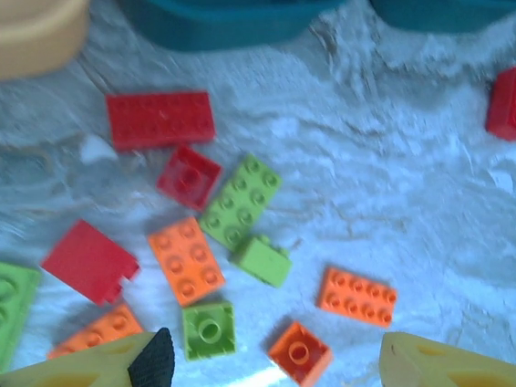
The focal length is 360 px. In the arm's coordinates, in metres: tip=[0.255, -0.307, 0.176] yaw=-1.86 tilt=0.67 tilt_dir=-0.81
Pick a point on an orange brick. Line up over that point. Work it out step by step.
Orange brick: at (180, 246)
Going straight down, the gripper lands at: (192, 300)
Error right in the image ~ -0.008 m
Error up in the image ~ 0.033 m
Image right, in the arm's axes = (cos(yaw), sin(yaw)) = (cos(-1.86), sin(-1.86)) = (-0.285, -0.958)
Image up, in the arm's axes = (-sin(yaw), cos(yaw)) = (0.958, -0.285)
Move = error right * image right + error up * image up = -0.008 * (-0.285, -0.958) + 0.033 * (0.958, -0.285) = (0.034, -0.002) m
New position = tip + move = (0.255, -0.307) + (0.034, -0.002) = (0.289, -0.309) m
Distance to move = sqrt(0.034**2 + (-0.002)**2) = 0.034 m
Already lined up (within 0.02 m)? 0.034 >= 0.02, so no
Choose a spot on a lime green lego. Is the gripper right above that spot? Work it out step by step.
Lime green lego: at (244, 196)
Going straight down, the gripper lands at: (192, 300)
Error right in the image ~ 0.036 m
Error up in the image ~ 0.068 m
Image right, in the arm's axes = (cos(yaw), sin(yaw)) = (cos(-1.86), sin(-1.86)) = (-0.285, -0.958)
Image up, in the arm's axes = (-sin(yaw), cos(yaw)) = (0.958, -0.285)
Move = error right * image right + error up * image up = 0.036 * (-0.285, -0.958) + 0.068 * (0.958, -0.285) = (0.055, -0.054) m
New position = tip + move = (0.255, -0.307) + (0.055, -0.054) = (0.310, -0.361) m
Distance to move = sqrt(0.055**2 + (-0.054)**2) = 0.077 m
Lined up (within 0.02 m)? 0.077 >= 0.02, so no
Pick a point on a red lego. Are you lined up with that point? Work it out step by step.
Red lego: at (87, 260)
Going straight down, the gripper lands at: (192, 300)
Error right in the image ~ -0.058 m
Error up in the image ~ 0.024 m
Image right, in the arm's axes = (cos(yaw), sin(yaw)) = (cos(-1.86), sin(-1.86)) = (-0.285, -0.958)
Image up, in the arm's axes = (-sin(yaw), cos(yaw)) = (0.958, -0.285)
Move = error right * image right + error up * image up = -0.058 * (-0.285, -0.958) + 0.024 * (0.958, -0.285) = (0.040, 0.049) m
New position = tip + move = (0.255, -0.307) + (0.040, 0.049) = (0.295, -0.258) m
Distance to move = sqrt(0.040**2 + 0.049**2) = 0.063 m
Lined up (within 0.02 m)? 0.063 >= 0.02, so no
